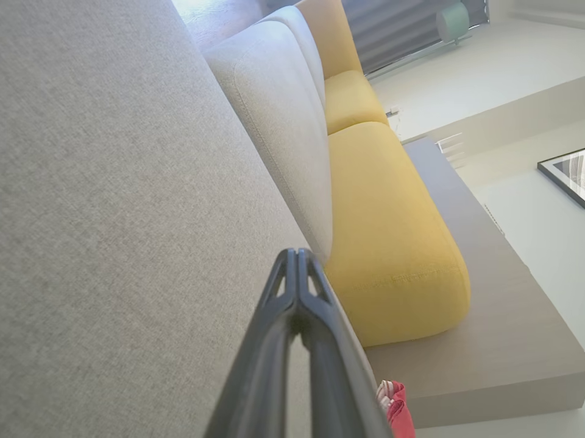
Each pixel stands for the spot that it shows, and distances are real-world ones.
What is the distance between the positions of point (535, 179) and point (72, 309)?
6.483ft

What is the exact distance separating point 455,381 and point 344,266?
1.427 feet

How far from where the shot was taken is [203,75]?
0.345 metres

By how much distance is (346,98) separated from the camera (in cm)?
199.4

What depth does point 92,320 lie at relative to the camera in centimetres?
14.0

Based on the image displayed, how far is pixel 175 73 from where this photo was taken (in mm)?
279

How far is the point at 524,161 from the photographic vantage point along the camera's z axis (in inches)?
65.52

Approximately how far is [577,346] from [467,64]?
2442mm

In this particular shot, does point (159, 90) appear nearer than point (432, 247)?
Yes

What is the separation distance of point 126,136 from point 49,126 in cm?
4.8

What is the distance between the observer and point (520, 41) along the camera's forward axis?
2386 mm

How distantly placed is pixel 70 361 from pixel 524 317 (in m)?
1.062

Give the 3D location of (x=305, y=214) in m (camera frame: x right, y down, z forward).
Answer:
(0.031, -0.010, 0.708)

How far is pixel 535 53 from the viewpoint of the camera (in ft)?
6.877

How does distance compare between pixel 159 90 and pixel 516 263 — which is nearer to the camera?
pixel 159 90

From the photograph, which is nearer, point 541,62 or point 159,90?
point 159,90

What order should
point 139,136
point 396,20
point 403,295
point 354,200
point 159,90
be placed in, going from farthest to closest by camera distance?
1. point 396,20
2. point 354,200
3. point 403,295
4. point 159,90
5. point 139,136

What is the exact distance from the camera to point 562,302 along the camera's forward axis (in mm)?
1026

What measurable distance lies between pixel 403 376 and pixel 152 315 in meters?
0.882

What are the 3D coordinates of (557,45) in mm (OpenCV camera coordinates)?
(1909, -1259, 2084)

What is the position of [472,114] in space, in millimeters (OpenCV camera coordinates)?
(1090, -633, 1800)

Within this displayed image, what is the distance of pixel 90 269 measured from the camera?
146 millimetres

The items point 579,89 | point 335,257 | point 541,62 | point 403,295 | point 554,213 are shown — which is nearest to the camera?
point 403,295
